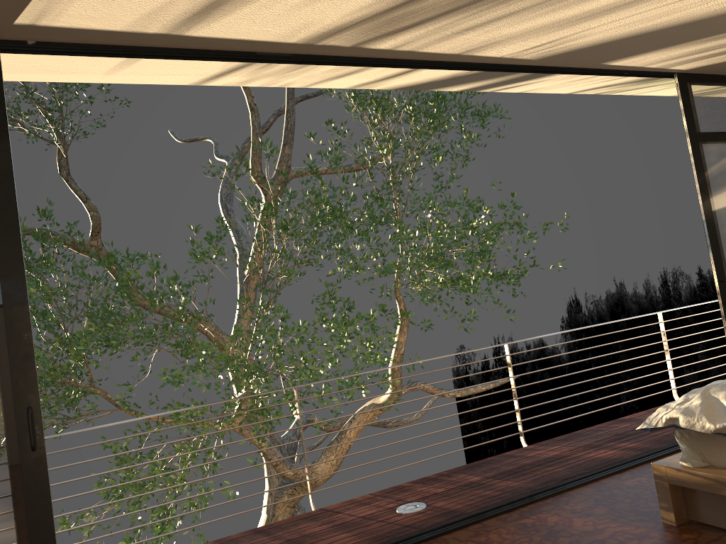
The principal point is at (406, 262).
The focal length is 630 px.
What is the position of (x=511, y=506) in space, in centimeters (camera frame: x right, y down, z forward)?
(56, 131, 336)

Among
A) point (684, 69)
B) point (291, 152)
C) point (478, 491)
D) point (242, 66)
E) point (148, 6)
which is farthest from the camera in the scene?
point (291, 152)

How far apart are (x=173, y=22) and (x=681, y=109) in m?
3.42

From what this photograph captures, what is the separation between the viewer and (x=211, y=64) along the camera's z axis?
3.21 m

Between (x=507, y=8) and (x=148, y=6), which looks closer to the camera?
(x=148, y=6)

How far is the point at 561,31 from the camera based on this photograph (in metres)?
3.14

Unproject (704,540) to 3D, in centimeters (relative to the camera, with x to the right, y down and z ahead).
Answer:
(124, 115, 260)

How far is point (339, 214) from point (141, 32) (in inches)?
204

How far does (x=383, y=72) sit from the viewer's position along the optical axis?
371cm

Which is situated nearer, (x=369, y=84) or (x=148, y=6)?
(x=148, y=6)

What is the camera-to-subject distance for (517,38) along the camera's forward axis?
3.20 m

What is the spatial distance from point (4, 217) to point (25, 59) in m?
0.86

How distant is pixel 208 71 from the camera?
3373 mm

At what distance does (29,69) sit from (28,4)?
95cm

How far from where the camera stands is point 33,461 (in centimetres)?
242

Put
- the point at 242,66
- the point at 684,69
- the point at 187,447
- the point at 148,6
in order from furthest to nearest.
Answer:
the point at 187,447, the point at 684,69, the point at 242,66, the point at 148,6

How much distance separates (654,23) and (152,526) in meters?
6.32

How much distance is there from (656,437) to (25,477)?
3706 mm

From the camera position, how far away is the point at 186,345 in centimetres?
740

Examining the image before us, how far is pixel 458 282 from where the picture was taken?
7281mm

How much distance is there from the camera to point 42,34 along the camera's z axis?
2.55m

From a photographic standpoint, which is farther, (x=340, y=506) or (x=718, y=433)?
(x=340, y=506)

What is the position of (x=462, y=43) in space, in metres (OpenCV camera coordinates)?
(0.29, -1.12, 3.20)
